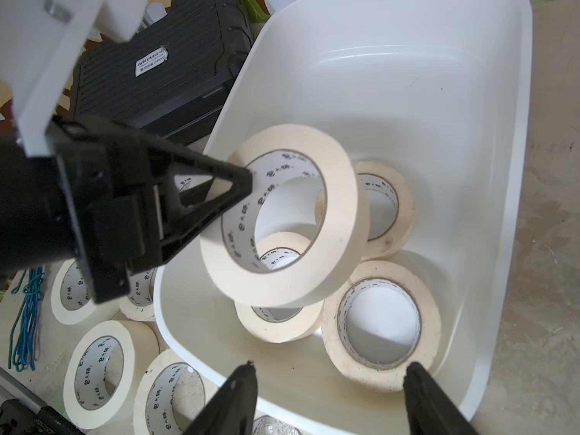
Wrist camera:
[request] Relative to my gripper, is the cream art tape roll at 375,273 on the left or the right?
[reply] right
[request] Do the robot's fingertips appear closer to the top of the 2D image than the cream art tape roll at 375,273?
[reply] no
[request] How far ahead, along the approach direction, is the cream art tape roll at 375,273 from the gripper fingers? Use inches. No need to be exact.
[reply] approx. 6 inches
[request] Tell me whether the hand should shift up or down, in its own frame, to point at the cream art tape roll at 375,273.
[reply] down
